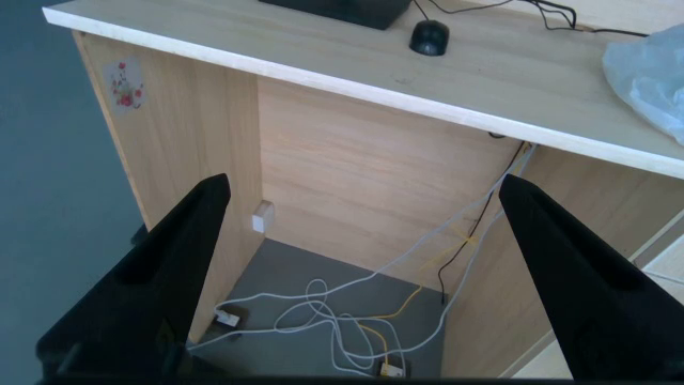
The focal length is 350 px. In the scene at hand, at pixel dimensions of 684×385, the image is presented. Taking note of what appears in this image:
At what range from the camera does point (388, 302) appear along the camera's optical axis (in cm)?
116.8

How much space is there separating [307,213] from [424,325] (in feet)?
1.697

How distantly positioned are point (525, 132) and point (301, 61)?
0.239m

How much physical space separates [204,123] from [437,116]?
0.552m

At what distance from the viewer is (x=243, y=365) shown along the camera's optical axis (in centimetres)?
101.5

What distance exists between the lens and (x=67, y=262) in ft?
3.970

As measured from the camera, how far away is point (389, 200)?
3.348 ft

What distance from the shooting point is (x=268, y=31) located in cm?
44.6

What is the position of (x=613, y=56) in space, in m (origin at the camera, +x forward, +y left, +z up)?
(0.455, -0.345, 0.186)

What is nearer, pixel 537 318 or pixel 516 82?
pixel 516 82

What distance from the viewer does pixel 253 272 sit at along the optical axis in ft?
3.953

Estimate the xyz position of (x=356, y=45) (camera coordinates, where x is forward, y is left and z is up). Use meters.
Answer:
(0.446, -0.013, 0.196)

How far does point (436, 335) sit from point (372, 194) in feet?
1.621

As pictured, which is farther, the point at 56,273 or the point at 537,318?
the point at 56,273

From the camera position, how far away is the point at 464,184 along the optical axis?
3.001 ft

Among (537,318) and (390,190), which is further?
(390,190)

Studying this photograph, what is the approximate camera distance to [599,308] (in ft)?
0.272

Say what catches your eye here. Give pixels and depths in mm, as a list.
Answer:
- bag (654, 75): 390 mm
